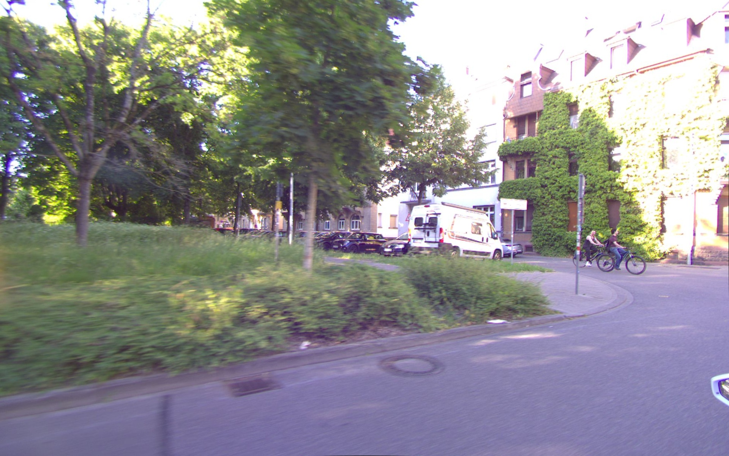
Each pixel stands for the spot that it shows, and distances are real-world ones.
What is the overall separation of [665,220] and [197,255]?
2546 centimetres

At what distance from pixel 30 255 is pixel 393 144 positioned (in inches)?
342

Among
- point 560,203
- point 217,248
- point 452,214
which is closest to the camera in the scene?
point 217,248

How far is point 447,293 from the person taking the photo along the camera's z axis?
684 cm

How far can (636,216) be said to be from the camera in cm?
2279

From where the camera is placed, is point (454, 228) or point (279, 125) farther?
point (454, 228)

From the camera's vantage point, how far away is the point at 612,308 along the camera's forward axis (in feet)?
24.8

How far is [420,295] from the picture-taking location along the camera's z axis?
23.1 feet

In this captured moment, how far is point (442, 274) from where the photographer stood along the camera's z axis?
716 cm

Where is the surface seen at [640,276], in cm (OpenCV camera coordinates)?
(969, 156, 1326)

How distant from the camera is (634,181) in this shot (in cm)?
2285

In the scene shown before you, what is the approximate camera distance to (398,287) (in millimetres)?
5570

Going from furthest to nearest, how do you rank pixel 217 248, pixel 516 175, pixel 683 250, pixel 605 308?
1. pixel 516 175
2. pixel 683 250
3. pixel 217 248
4. pixel 605 308

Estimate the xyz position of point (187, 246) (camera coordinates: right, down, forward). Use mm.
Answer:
(-5460, 448, 11337)

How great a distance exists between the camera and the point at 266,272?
5.33 meters

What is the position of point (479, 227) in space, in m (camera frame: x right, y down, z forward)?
(5.35, -0.15, 17.82)

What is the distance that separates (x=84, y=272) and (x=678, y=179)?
2768 centimetres

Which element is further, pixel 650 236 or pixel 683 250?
pixel 650 236

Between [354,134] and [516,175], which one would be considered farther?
[516,175]

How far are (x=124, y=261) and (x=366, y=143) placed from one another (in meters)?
7.45

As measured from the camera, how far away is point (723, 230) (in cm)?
2076

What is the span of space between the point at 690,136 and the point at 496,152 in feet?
39.1

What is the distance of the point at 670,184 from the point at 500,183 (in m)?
10.6
